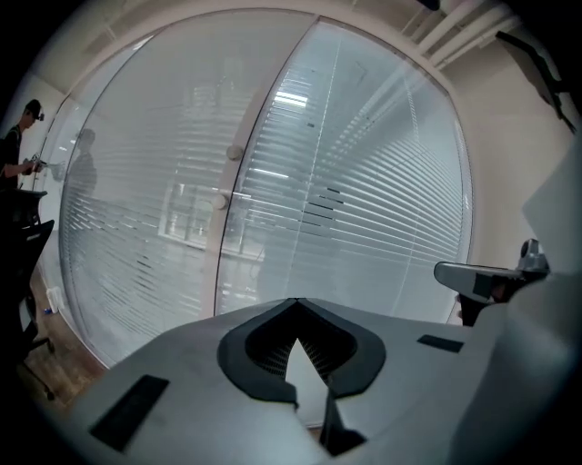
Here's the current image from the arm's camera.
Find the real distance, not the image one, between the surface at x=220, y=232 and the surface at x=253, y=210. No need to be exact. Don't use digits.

Three inches

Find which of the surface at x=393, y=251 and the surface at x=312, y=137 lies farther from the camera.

The surface at x=393, y=251

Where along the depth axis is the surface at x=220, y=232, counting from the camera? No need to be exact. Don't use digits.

Eleven inches

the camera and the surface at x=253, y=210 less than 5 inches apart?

No

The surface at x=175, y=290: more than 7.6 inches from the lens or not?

Yes

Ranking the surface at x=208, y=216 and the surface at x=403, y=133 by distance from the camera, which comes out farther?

The surface at x=403, y=133

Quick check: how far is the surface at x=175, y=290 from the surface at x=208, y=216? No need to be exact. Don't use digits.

Eight inches

